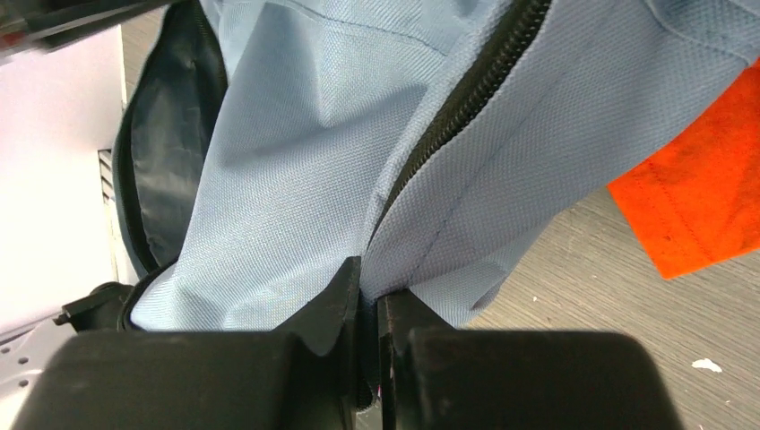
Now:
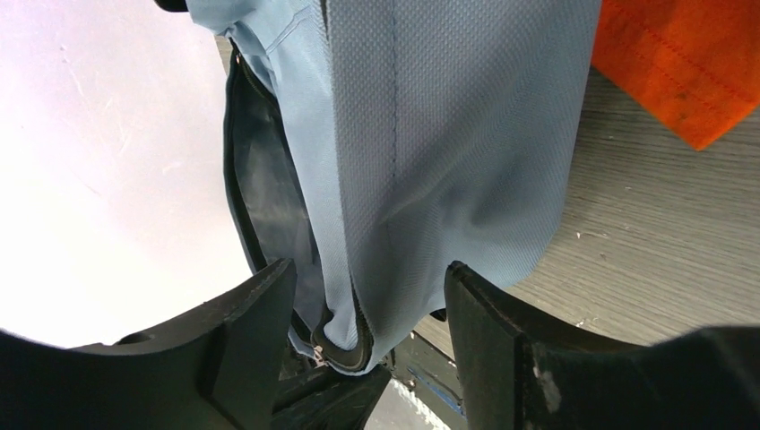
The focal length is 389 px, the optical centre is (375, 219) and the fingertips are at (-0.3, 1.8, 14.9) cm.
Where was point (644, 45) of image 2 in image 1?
[654, 192]
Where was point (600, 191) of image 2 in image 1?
[569, 271]
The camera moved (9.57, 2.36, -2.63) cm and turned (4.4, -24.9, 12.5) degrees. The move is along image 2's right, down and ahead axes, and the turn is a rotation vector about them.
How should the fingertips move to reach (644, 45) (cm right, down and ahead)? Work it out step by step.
In image 1: (654, 192)
Lens distortion: small
Without the rotation = (654, 192) rotated by (-4.4, 24.9, -12.5) degrees = (1032, 92)
Disparity in x = 1032 - 644 = 388 px
Pixels from centre = 1032 - 375 = 657 px
Depth = (focal length * move right - pixels from centre * move ahead) / disparity = (389 * 9.57 - 657 * (-2.63)) / 388 = (3722.73 - (-1727.91)) / 388 = 5450.64 / 388 = 14.0 cm
Right of the camera ~ 9.8 cm
Down from the camera ~ -6.4 cm
Offset = (right, down, depth) - fingertips = (9.8, -6.4, 14.0) - (-0.3, 1.8, 14.9) = (10.1, -8.2, -0.9) cm
Between the fingers? no
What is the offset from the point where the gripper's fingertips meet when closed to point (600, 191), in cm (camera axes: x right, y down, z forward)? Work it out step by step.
In image 1: (569, 271)
Lens distortion: small
Without the rotation = (569, 271) rotated by (-4.4, 24.9, -12.5) degrees = (882, 244)
Disparity in x = 882 - 600 = 282 px
Pixels from centre = 882 - 375 = 507 px
Depth = (focal length * move right - pixels from centre * move ahead) / disparity = (389 * 9.57 - 507 * (-2.63)) / 282 = (3722.73 - (-1333.41)) / 282 = 5056.14 / 282 = 17.9 cm
Right of the camera = (x - centre x) * depth / focal length = (600 - 375) * 17.9 / 389 = 10.4 cm
Down from the camera = (y - centre y) * depth / focal length = (191 - 219) * 17.9 / 389 = -1.3 cm
Offset = (right, down, depth) - fingertips = (10.4, -1.3, 17.9) - (-0.3, 1.8, 14.9) = (10.7, -3.1, 3.0) cm
Between the fingers? no
